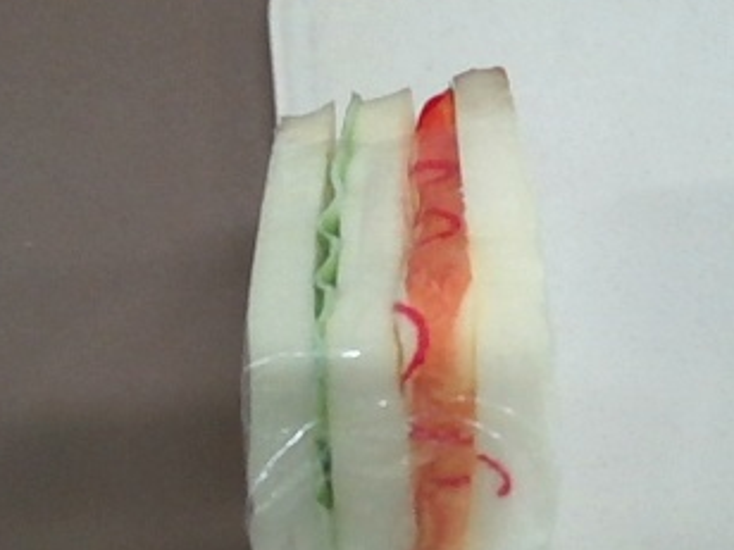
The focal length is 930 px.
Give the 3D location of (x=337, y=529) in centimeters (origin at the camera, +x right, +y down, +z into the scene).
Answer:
(-0.4, 3.4, 12.4)

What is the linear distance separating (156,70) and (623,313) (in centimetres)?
17.0

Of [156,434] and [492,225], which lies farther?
[156,434]

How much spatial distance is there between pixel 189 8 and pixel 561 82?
12.2cm

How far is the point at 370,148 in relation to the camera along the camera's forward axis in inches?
5.86

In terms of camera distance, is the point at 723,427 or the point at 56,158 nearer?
the point at 723,427

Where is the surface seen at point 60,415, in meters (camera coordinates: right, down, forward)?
(-0.100, 0.047, 0.317)

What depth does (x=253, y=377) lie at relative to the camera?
0.423 feet

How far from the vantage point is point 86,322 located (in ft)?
1.034

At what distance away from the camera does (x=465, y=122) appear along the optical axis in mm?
146

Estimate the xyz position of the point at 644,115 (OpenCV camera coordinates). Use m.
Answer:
(0.090, -0.051, 0.292)

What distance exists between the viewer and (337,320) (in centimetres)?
12.8

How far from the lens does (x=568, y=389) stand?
0.296m

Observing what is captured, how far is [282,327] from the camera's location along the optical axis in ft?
0.426

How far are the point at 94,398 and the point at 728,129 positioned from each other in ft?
0.739

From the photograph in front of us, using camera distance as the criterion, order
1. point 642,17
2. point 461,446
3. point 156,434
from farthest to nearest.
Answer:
point 156,434 → point 642,17 → point 461,446

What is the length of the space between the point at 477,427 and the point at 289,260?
0.037 m

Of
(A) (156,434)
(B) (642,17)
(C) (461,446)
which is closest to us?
(C) (461,446)

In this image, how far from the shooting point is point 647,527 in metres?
0.294

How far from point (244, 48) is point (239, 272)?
7.2cm

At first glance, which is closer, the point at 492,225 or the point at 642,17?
the point at 492,225

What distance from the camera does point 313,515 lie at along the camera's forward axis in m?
0.125

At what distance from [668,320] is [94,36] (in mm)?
207
